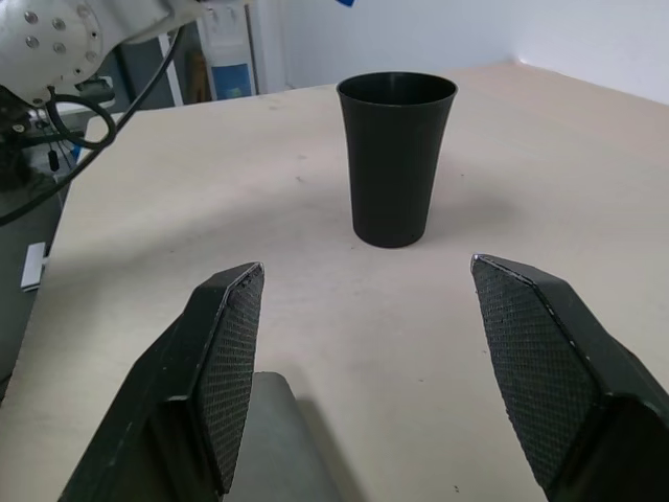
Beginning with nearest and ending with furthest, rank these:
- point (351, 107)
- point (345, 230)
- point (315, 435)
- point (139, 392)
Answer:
point (139, 392) < point (315, 435) < point (351, 107) < point (345, 230)

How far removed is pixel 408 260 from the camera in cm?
29.9

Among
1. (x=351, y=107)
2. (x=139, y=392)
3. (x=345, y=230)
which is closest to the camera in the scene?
(x=139, y=392)

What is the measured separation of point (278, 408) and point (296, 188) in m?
0.25

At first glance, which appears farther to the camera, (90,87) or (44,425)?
(90,87)

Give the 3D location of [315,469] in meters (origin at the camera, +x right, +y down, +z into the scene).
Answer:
(-0.006, 0.087, 0.165)

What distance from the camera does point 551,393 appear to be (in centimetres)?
6.9

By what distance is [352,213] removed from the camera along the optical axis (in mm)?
323

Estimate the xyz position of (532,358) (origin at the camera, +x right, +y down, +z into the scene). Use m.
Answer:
(0.036, 0.019, 0.074)

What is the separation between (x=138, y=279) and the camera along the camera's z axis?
303 mm

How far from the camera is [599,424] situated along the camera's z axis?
5.9cm

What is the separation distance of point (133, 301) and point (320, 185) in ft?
0.64

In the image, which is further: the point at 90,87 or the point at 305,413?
the point at 90,87

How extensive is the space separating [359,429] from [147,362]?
15.8cm

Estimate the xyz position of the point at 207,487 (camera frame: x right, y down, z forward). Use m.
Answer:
(-0.020, 0.039, 0.067)

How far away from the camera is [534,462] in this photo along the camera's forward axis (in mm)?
74

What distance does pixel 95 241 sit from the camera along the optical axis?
1.152ft

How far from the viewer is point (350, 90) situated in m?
0.29

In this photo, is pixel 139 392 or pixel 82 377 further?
pixel 82 377

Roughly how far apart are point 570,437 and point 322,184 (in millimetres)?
349

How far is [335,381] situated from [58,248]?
27.2 centimetres

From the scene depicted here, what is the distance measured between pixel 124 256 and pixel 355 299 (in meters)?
0.19

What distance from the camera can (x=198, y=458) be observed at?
64 mm
